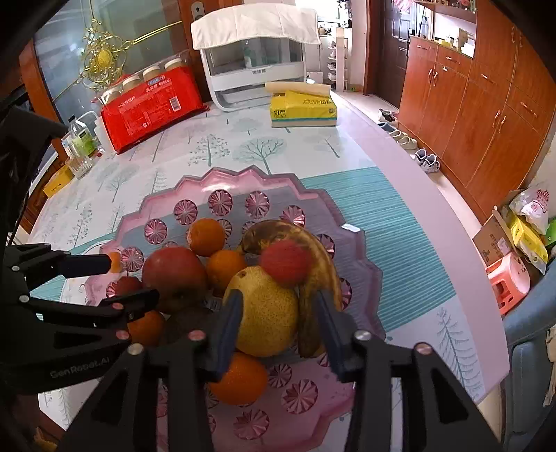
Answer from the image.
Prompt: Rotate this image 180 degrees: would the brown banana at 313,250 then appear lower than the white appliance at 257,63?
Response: No.

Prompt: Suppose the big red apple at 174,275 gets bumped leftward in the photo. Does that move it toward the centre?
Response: No.

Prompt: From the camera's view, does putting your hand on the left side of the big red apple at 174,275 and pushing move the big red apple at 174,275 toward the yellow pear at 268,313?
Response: Yes.

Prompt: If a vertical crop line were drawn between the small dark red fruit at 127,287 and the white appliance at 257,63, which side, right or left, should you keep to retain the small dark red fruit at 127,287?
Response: Left.

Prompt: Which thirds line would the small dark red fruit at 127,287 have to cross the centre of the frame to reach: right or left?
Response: Right.

